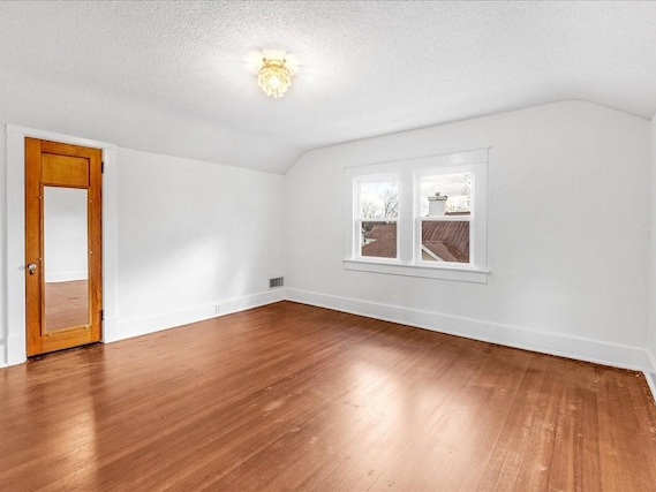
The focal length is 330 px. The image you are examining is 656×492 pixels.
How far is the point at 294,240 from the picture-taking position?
625cm

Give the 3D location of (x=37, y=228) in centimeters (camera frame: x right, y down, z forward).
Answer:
(-316, -19, 343)

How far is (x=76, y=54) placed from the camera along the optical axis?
94.4 inches

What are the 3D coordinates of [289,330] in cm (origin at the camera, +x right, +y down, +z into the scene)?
(-54, 116, 452)

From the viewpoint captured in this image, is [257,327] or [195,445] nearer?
[195,445]

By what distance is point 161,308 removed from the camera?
4.51 metres

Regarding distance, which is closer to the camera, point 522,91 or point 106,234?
point 522,91

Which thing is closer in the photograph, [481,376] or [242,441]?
[242,441]

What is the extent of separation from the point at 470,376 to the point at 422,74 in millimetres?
2794

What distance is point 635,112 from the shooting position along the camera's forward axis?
3.24 m

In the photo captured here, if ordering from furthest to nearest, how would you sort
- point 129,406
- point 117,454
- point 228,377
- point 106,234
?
point 106,234
point 228,377
point 129,406
point 117,454

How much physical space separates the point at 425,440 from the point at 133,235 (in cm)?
404

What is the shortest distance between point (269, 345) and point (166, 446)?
191cm

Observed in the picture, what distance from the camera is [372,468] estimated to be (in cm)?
193

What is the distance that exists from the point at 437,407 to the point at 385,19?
2.80 metres

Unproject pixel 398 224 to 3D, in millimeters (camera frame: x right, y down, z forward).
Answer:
(1032, -327, 4944)

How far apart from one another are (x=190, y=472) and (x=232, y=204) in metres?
4.23

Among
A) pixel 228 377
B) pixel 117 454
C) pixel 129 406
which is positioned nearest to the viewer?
pixel 117 454

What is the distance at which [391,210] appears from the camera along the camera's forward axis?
513 cm

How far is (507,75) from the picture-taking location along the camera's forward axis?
296 centimetres

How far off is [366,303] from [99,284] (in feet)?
12.1

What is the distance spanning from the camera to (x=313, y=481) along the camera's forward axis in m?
1.81

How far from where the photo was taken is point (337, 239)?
563 cm
